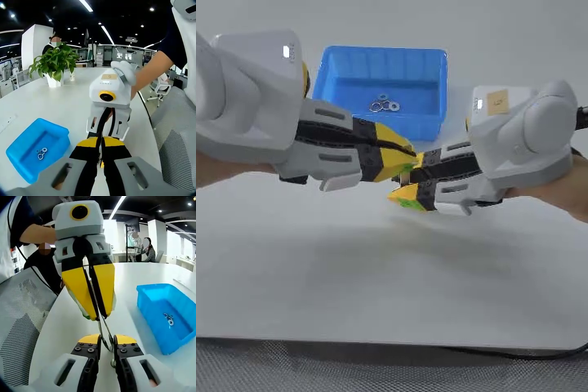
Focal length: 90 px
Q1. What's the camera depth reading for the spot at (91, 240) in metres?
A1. around 0.111 m

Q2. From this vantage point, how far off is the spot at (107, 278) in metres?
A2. around 0.075 m

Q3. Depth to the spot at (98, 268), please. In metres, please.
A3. around 0.080 m

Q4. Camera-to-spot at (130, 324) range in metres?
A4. around 0.162 m

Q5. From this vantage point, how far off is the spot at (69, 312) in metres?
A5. around 0.222 m

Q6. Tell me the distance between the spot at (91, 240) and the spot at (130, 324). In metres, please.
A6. around 0.172 m

